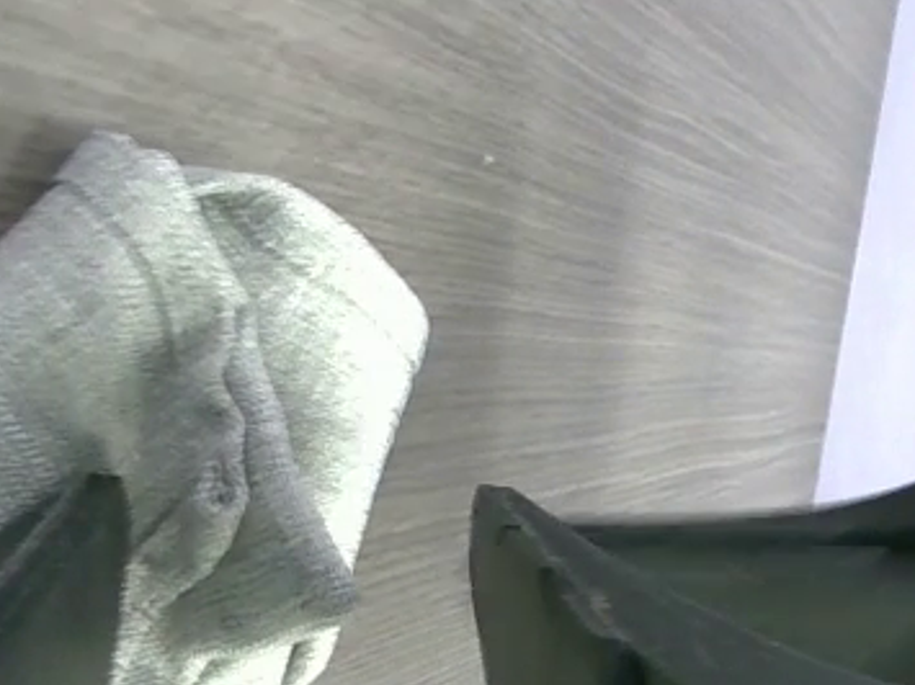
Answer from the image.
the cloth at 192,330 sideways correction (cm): left: 1.5
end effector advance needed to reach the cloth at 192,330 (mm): 18
